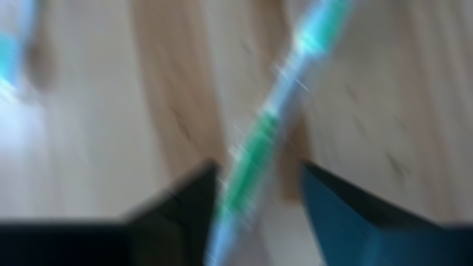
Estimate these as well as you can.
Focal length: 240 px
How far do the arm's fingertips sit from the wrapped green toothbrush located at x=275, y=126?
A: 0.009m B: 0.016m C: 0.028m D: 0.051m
C
